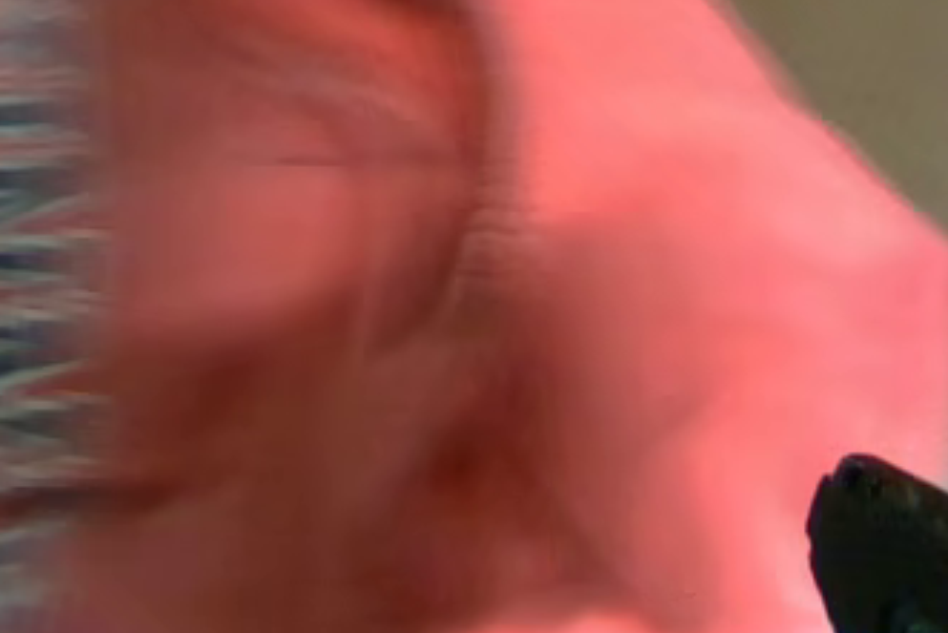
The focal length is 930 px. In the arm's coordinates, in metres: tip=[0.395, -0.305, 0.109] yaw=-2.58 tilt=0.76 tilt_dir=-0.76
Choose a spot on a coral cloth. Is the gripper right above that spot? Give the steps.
Coral cloth: pixel (385, 307)
Going straight down, the gripper lands at: (470, 477)
Gap right in the picture ≈ -0.016 m
Gap up in the picture ≈ 0.033 m
Picture right, in the arm's axes = (cos(yaw), sin(yaw)) = (cos(-2.58), sin(-2.58)) = (-0.846, -0.533)
Picture up, in the arm's axes = (-sin(yaw), cos(yaw)) = (0.533, -0.846)
Move = gap right · picture right + gap up · picture up = -0.016 · (-0.846, -0.533) + 0.033 · (0.533, -0.846) = (0.031, -0.019) m
New position = tip + move = (0.395, -0.305) + (0.031, -0.019) = (0.426, -0.324) m
Length of the move = √(0.031² + (-0.019)²) = 0.036 m
Lined up (within 0.02 m)? 0.036 ≥ 0.02, so no
